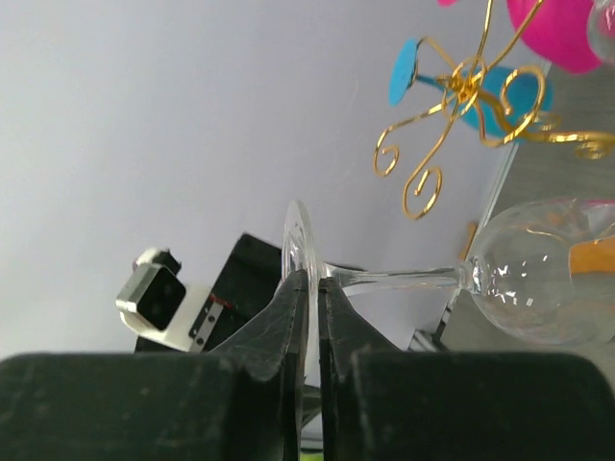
Pixel (272, 116) sits 70 cm from the camera.
The estimated depth of pixel (405, 32) from the camera is 71 cm.
The range from the camera to pixel (13, 287) is 68 cm.
Pixel (79, 272) has a depth from the camera of 70 cm.
When pixel (553, 295) and pixel (563, 140) are compared by distance to the camera, the closer is pixel (553, 295).
The range from the camera to pixel (217, 125) is 68 cm.
